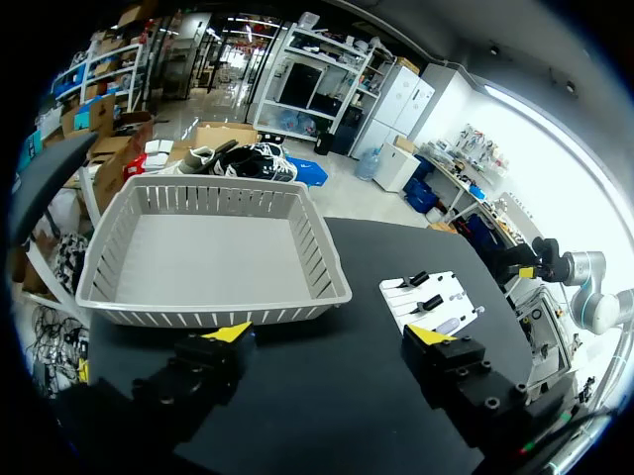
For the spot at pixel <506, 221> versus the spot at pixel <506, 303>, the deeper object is the spot at pixel <506, 221>.
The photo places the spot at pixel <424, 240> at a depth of 0.61 meters.
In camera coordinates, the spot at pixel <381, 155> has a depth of 2.68 meters.
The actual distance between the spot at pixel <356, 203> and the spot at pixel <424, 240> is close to 1.69 meters.
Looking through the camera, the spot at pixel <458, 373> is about 0.06 meters away.
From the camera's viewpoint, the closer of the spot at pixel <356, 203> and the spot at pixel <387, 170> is the spot at pixel <356, 203>.
